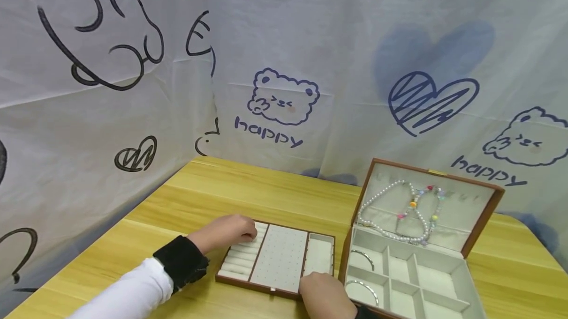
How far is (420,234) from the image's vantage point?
1.599ft

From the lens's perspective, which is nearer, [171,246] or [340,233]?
[171,246]

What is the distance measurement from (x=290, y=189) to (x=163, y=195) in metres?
0.339

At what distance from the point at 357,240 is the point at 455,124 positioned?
387 mm

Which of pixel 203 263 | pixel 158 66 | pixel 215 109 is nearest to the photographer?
pixel 203 263

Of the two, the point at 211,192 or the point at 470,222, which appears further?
the point at 211,192

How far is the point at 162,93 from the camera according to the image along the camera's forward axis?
555 millimetres

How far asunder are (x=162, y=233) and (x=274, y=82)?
1.519 feet

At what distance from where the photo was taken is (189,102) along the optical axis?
2.159 feet

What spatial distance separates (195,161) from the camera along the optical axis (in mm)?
764

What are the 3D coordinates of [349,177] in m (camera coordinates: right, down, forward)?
(0.200, 0.061, 0.712)

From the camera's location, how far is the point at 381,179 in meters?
0.480

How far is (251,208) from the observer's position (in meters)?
0.592

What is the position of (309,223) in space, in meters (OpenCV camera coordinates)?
(0.061, 0.169, 0.560)

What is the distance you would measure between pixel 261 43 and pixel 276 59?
50 mm

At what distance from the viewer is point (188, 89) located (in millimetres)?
632

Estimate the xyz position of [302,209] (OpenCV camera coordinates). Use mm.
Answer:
(49, 146, 614)

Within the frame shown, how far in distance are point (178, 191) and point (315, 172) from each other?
0.399 meters

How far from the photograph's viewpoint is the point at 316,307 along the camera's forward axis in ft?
1.055

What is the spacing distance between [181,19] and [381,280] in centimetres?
73.9

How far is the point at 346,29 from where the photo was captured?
1.567 feet

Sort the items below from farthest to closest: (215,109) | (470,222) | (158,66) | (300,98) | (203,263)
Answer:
(215,109)
(300,98)
(158,66)
(470,222)
(203,263)

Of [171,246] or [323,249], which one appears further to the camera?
[323,249]
